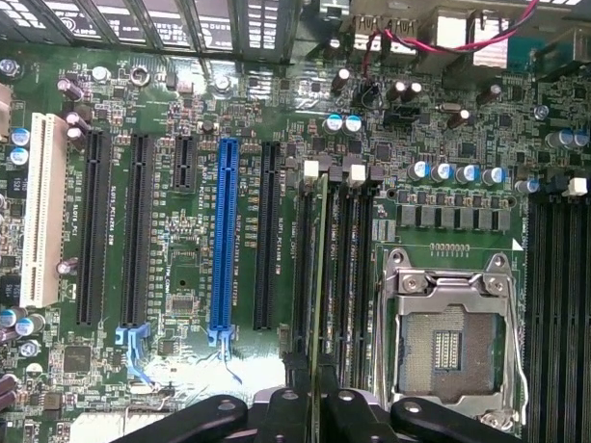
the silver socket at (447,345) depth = 19.4 cm.
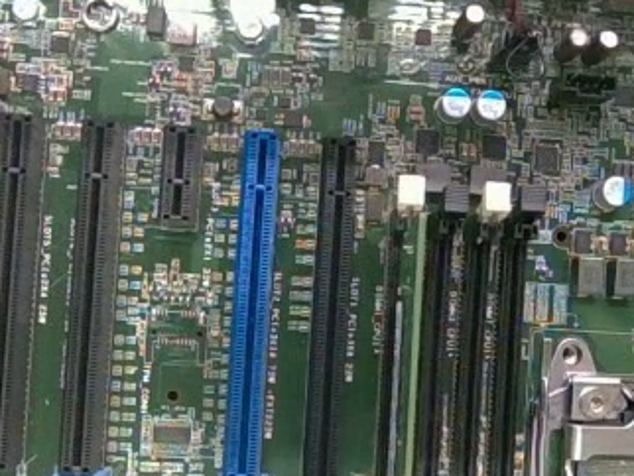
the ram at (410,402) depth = 20.4 cm.
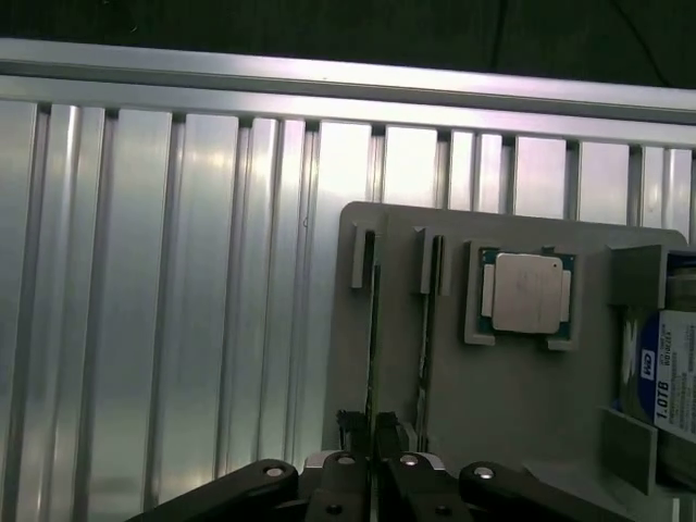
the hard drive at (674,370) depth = 20.5 cm.
